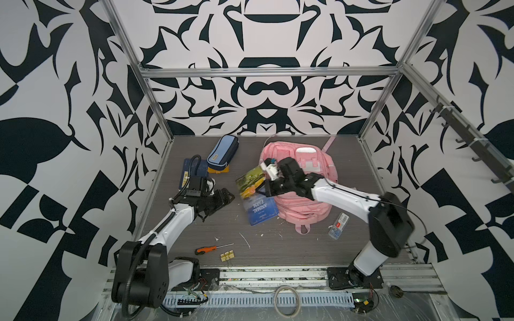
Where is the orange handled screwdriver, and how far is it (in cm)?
(199, 251), 80.3 cm
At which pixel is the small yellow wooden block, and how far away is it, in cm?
(225, 256), 78.6 cm
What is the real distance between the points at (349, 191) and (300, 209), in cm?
37.1
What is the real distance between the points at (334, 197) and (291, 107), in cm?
69.8
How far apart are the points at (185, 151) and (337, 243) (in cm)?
93.4
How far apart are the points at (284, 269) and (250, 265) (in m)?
0.136
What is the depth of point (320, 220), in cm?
88.2
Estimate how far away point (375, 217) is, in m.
0.453
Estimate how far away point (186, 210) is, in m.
0.586
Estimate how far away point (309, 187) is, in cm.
61.8
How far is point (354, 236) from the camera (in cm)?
85.5
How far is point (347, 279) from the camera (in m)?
0.747
